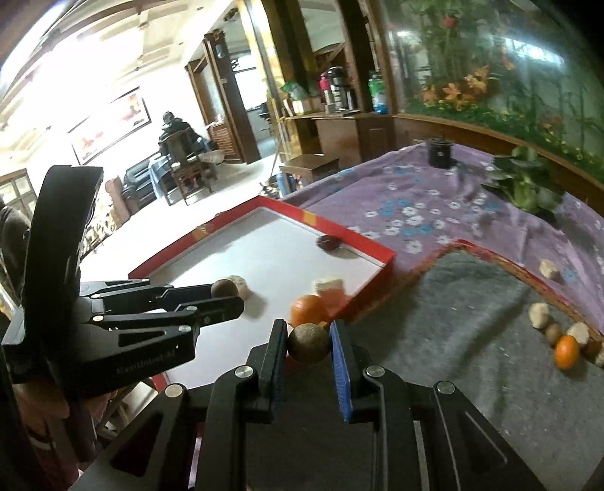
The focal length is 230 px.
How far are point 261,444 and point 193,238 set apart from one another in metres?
0.294

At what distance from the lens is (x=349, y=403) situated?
0.218 ft

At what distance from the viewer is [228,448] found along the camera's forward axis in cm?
4.5

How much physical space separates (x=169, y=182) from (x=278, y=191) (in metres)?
2.090

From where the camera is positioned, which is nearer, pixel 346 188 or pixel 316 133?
pixel 346 188

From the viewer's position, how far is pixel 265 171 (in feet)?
9.577

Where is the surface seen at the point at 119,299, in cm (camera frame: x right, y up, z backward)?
(-13.1, -2.2, -12.5)

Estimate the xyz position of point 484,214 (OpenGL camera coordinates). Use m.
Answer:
(0.282, 0.085, -0.278)

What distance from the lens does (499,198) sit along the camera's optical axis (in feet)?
0.994

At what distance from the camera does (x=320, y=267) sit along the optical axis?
0.864ft

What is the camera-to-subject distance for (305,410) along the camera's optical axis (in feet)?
0.511

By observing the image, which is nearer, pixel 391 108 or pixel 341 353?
pixel 341 353

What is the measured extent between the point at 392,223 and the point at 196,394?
12.35 inches

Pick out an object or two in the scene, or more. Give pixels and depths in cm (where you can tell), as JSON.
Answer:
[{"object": "grey mat", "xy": [472, 340], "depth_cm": 15.8}, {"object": "lone pale chunk", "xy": [548, 269]}]

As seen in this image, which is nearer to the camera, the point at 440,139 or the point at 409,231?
the point at 409,231

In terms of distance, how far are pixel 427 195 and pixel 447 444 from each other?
39.6 centimetres

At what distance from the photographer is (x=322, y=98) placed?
1.575 m

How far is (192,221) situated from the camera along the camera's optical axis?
229.5cm
